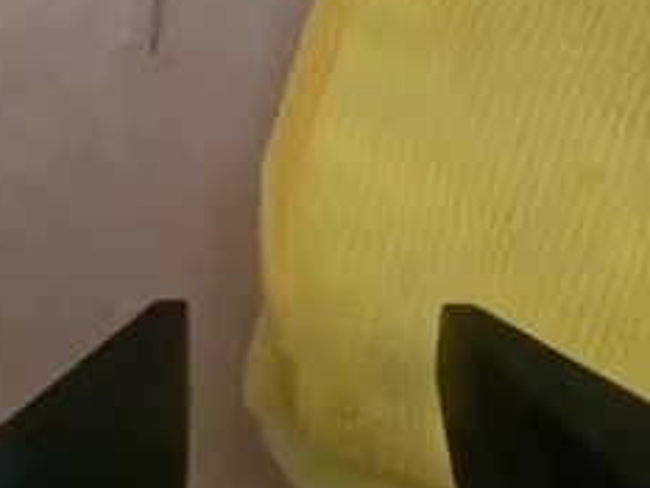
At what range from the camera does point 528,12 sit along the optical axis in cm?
13.7

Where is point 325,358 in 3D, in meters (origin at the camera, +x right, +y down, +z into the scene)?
(0.000, 0.016, 0.129)

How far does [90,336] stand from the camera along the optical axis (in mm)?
132

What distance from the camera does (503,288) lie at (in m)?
0.136

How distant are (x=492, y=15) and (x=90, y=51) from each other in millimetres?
61

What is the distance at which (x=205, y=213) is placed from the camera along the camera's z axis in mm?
134

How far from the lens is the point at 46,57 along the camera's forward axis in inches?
5.20

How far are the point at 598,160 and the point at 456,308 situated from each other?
42 mm

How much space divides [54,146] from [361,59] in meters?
0.047

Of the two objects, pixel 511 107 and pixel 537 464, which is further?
pixel 511 107

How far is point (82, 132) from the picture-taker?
0.434ft

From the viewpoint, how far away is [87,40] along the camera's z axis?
13.3 cm

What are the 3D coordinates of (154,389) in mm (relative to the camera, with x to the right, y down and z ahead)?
(-15, 13, 80)

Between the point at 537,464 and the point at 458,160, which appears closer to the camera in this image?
the point at 537,464

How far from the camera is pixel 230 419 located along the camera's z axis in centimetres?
13.3

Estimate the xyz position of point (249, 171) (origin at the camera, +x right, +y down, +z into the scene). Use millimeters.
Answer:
(-11, -11, 135)

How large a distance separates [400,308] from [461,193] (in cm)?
1.9

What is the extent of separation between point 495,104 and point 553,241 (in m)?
0.022

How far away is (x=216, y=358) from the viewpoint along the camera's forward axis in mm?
133
